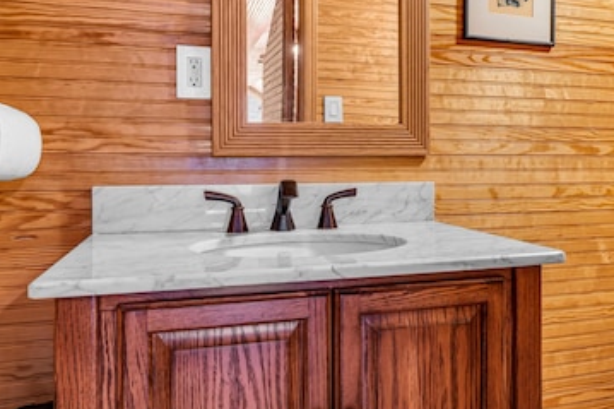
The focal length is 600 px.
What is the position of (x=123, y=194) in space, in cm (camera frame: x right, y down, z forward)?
(-46, -3, 161)

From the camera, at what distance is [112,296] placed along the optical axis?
1031mm

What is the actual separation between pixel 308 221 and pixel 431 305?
61cm

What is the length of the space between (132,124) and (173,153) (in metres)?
0.13

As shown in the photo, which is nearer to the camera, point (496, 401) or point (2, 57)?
point (496, 401)

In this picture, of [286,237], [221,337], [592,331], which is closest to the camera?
[221,337]

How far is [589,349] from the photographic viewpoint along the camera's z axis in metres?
1.96

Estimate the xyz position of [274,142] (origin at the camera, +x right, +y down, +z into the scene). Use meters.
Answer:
(-0.09, -0.17, 1.68)

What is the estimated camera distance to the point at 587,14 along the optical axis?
6.19ft

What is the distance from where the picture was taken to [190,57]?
1645 millimetres

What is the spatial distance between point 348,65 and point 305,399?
38.2 inches

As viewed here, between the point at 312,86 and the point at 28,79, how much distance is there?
72cm

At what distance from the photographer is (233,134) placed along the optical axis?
165cm

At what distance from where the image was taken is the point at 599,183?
193 cm

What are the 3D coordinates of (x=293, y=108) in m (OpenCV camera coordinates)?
(-0.03, -0.27, 1.69)

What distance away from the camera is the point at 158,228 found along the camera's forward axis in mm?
1625

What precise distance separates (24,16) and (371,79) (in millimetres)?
913

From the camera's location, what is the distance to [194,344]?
3.48 ft

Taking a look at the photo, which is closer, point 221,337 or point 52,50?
point 221,337

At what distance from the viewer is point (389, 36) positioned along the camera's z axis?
5.66ft

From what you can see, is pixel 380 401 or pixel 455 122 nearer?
pixel 380 401

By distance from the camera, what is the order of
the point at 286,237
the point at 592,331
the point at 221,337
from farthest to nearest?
the point at 592,331 > the point at 286,237 > the point at 221,337

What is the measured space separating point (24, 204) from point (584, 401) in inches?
70.8
